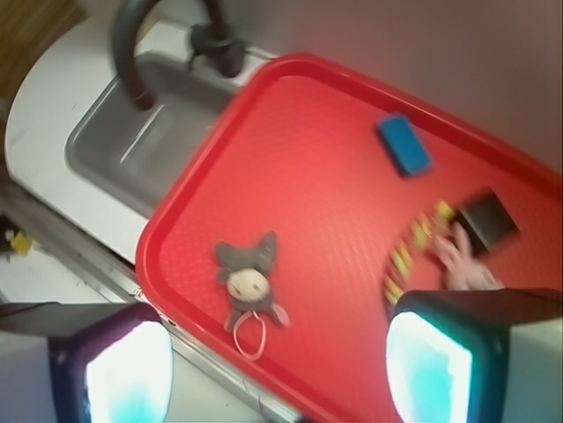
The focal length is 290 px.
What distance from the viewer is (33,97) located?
0.360 meters

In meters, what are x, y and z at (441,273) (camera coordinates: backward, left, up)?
(-0.261, -0.160, -0.053)

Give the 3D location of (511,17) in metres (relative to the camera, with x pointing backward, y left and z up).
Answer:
(-0.188, -0.182, 0.148)

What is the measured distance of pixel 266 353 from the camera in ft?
0.832

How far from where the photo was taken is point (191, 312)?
258 mm

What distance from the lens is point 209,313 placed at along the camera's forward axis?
0.267 m

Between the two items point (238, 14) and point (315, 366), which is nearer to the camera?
point (315, 366)

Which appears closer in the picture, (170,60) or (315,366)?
(315,366)

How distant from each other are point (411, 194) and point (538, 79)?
0.466 feet

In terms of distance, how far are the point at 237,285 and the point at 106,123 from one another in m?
0.262

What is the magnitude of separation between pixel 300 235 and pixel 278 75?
184 millimetres

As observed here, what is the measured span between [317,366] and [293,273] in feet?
0.271

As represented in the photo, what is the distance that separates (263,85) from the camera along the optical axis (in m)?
0.320

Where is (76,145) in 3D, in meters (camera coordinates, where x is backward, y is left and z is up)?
(-0.335, 0.229, 0.084)

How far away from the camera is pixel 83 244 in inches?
11.32

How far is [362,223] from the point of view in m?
0.278

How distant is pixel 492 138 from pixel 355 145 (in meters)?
0.137

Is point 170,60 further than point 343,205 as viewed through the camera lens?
Yes

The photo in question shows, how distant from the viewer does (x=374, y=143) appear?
0.977 feet

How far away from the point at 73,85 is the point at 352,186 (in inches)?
14.64

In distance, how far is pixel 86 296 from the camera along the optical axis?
0.291 m
